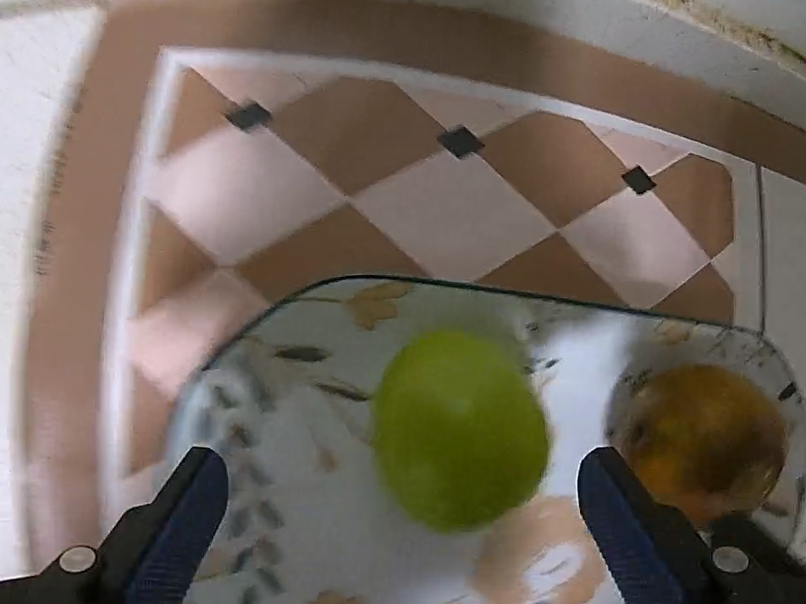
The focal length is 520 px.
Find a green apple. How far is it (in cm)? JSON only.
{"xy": [460, 428], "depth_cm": 13.6}
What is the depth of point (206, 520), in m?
0.096
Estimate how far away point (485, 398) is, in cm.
13.8
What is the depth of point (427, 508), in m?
0.141
